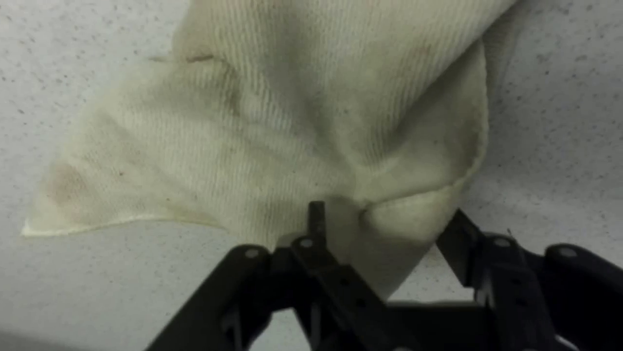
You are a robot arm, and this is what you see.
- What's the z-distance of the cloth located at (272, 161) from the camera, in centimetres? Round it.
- about 16 cm
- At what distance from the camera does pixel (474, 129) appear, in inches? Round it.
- about 5 in
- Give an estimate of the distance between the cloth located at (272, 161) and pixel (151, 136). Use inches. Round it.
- about 2 in
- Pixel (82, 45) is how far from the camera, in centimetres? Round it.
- about 16 cm
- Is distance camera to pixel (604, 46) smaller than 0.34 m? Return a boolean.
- true
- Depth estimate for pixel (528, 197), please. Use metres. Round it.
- about 0.19 m
